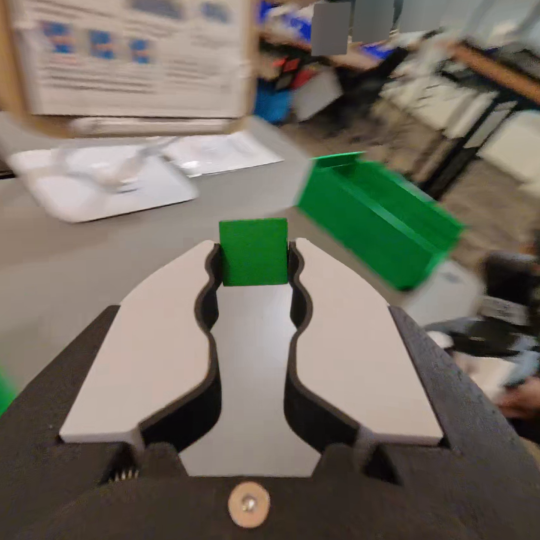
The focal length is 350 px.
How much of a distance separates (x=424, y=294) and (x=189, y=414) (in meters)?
0.669

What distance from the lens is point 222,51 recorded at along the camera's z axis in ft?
1.490

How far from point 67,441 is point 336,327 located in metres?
0.061

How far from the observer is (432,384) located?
7.3 centimetres

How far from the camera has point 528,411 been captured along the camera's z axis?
38.3 centimetres

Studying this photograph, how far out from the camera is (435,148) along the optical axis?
362.1cm

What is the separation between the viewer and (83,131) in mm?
348

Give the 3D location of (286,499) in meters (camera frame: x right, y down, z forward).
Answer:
(0.002, 0.033, 0.050)

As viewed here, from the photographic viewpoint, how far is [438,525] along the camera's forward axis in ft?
0.159

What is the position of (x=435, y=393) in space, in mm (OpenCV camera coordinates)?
(33, 25, 71)

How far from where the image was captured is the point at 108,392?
69 mm

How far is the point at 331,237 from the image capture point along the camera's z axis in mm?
677

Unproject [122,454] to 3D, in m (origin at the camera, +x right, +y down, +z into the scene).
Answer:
(-0.027, 0.033, 0.061)

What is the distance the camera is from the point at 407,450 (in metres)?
0.061
